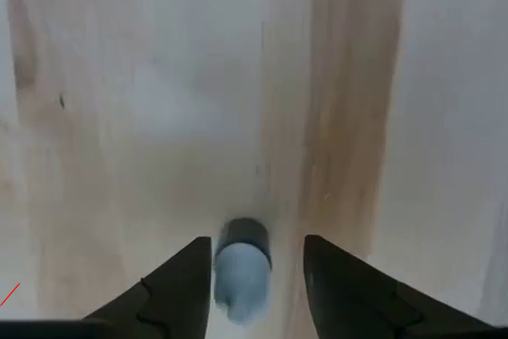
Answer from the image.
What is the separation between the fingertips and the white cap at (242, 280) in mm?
11 mm away.
